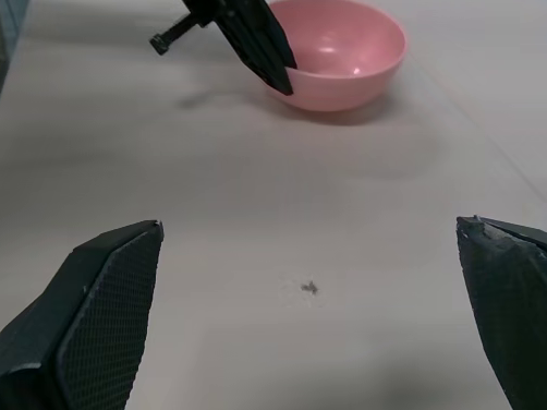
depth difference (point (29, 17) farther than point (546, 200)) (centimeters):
9
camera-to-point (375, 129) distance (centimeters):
36
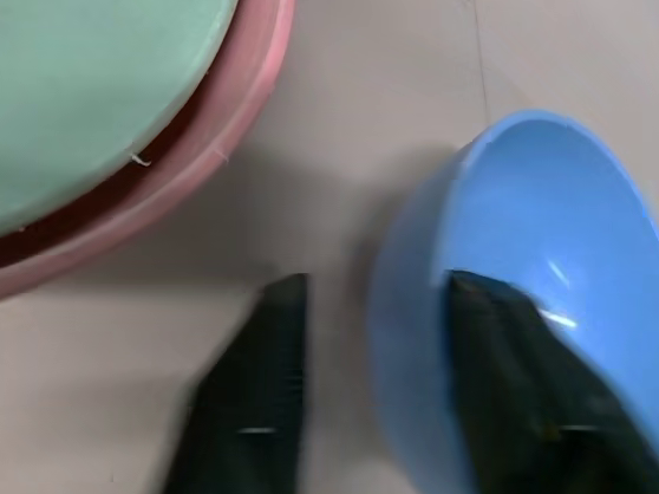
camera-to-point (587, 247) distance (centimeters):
18
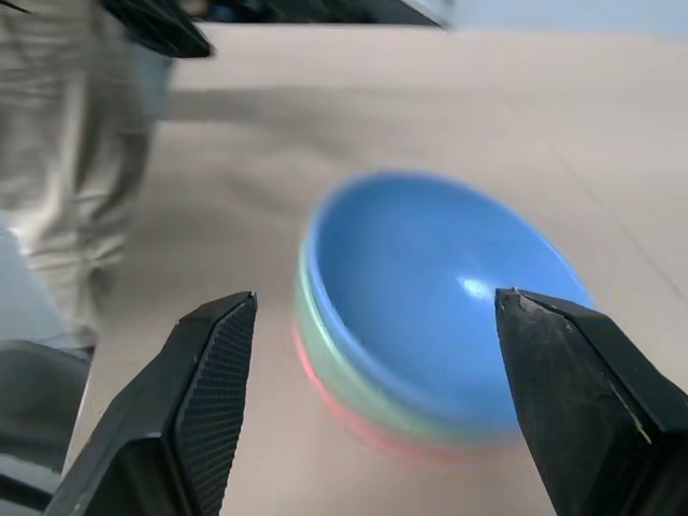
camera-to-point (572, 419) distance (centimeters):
7
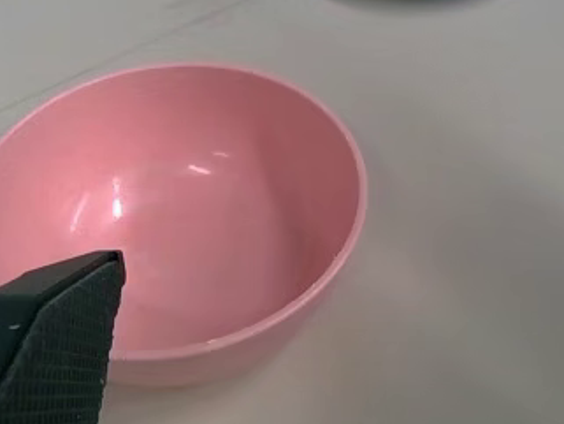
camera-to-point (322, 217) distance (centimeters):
27
